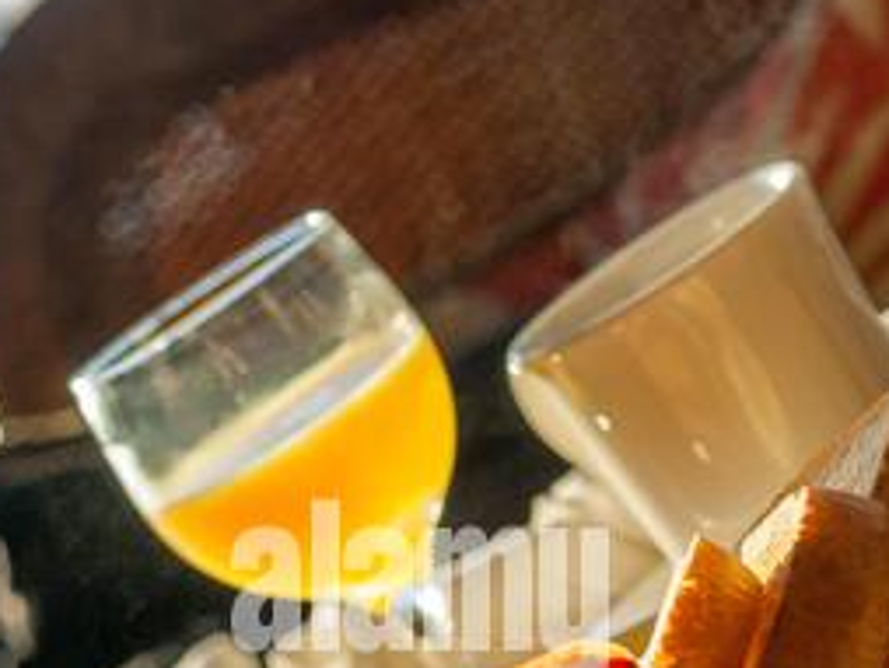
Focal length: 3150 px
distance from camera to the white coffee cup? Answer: 69.9 centimeters.
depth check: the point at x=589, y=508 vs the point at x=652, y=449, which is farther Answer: The point at x=589, y=508 sits farther back.
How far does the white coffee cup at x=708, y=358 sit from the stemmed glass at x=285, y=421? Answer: They're about 15.2 centimeters apart.
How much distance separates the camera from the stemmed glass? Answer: Maybe 81.3 centimeters.
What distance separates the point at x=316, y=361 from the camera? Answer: Estimated at 80.3 centimeters.
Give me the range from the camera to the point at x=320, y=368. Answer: I'd estimate 80.7 centimeters.
